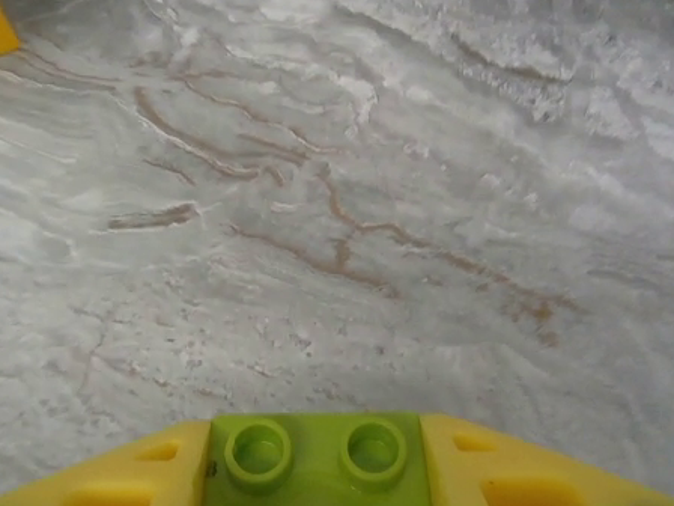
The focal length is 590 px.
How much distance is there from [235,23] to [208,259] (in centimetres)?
9.0

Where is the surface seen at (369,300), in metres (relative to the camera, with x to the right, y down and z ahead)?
(0.008, 0.012, 0.148)

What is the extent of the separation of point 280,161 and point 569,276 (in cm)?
8.3

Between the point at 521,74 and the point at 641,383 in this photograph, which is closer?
the point at 641,383

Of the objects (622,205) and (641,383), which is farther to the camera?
(622,205)

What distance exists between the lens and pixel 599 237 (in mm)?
157

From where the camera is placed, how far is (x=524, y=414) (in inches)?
5.34

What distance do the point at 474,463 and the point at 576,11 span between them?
177mm

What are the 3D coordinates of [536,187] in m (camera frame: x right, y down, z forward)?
(0.055, -0.018, 0.165)

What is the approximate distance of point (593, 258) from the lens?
154 millimetres

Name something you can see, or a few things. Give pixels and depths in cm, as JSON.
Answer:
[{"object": "green brick", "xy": [315, 505], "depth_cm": 7.5}]

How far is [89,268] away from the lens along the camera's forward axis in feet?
0.50

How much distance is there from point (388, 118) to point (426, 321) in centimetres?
6.5

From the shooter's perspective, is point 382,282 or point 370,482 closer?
point 370,482

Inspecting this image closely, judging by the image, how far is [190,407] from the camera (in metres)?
0.14

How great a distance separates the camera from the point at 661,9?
19.9cm

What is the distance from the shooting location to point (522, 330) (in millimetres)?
145

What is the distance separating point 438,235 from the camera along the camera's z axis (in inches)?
6.18
